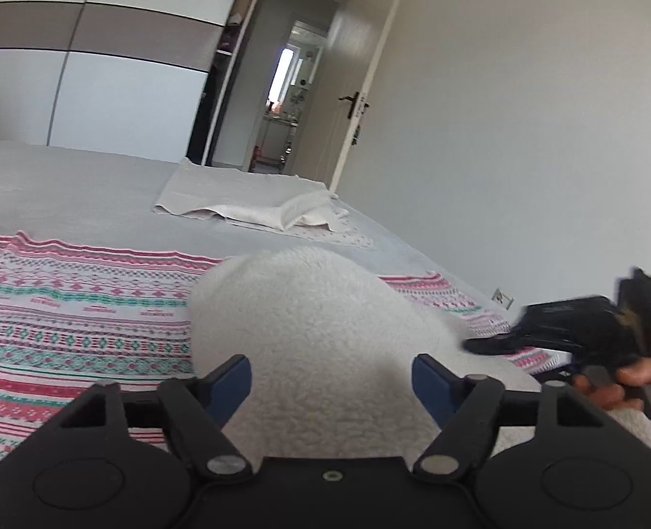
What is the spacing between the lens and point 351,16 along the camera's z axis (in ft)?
7.413

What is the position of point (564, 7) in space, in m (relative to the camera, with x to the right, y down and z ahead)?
(1.088, -1.198, 1.065)

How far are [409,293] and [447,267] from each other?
101.0 cm

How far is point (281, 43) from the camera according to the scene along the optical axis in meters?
3.344

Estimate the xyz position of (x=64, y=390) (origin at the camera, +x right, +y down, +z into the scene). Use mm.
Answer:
(-224, 105, 236)

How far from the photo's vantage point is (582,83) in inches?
42.01

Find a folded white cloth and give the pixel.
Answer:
(252, 199)

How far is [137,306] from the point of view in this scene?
389 mm

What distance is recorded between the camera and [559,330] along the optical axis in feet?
0.778

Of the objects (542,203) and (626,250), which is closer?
(626,250)

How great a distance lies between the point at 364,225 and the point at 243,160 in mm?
3014

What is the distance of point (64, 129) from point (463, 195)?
6.937 feet

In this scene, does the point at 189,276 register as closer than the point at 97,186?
Yes

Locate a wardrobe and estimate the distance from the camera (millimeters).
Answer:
(86,68), 1433 millimeters

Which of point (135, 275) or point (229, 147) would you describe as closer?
point (135, 275)

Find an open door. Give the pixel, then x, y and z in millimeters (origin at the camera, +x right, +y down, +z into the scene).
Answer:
(364,82), at (230, -1097, 1987)

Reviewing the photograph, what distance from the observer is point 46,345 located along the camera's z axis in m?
0.268

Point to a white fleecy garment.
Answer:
[310,336]

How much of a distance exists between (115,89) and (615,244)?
7.923 ft

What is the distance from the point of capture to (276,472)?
0.190 ft

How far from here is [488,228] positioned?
1461 millimetres

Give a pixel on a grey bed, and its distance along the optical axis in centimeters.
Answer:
[71,185], 70.1 centimeters
